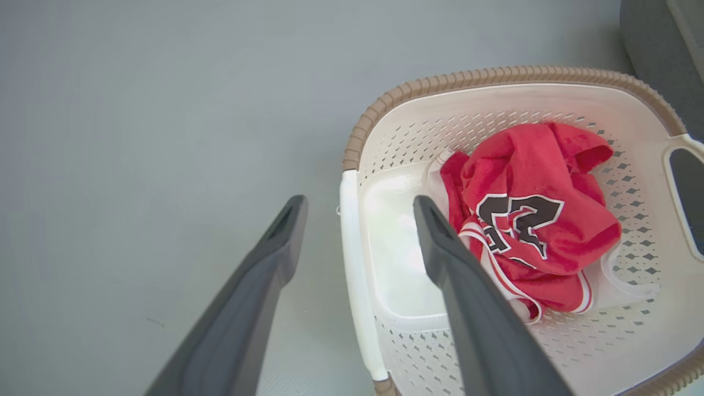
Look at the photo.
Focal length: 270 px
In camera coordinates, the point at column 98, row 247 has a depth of 10.0 in.
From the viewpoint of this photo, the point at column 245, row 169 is 11.1 in away.
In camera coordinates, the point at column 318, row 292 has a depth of 10.3 in.
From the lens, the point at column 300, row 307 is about 10.3 in away.
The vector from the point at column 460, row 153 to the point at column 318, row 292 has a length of 7.5 in.
